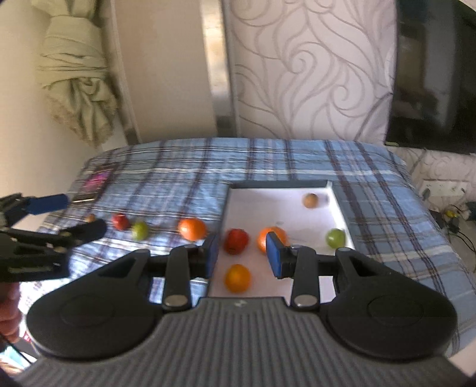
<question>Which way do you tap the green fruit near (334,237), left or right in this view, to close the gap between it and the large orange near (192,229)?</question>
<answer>left</answer>
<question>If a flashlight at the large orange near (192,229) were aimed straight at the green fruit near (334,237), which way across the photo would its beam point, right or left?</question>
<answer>right</answer>
